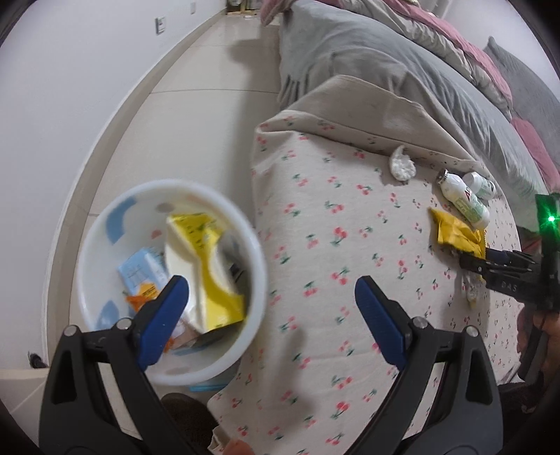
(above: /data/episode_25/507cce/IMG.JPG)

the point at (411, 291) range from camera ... 6.7 inches
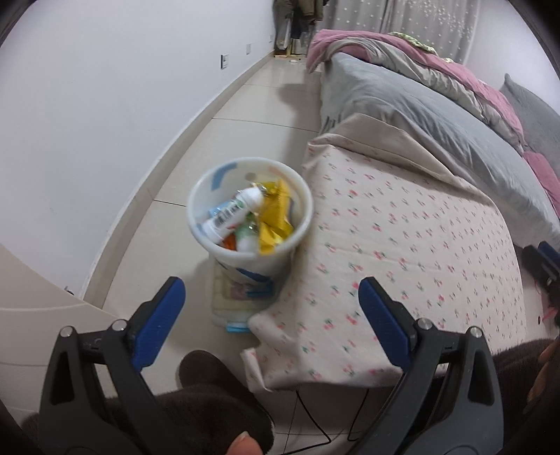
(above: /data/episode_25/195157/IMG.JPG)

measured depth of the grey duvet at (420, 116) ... 12.6 inches
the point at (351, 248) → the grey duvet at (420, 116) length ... 12.6 inches
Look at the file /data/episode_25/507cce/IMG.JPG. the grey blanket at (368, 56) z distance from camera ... 6.1 inches
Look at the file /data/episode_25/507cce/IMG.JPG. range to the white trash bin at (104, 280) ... 6.8 inches
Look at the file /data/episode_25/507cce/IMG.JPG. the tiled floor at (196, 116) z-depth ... 25.6 inches
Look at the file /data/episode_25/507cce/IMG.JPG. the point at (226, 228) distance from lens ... 7.5 inches
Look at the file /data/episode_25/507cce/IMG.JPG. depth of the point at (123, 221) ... 7.4 inches
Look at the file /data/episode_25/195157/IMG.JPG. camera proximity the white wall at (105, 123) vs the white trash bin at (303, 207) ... The white trash bin
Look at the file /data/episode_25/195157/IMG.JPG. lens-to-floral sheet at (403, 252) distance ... 10.4 inches
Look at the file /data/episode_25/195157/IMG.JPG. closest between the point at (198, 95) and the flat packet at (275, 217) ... The flat packet at (275, 217)
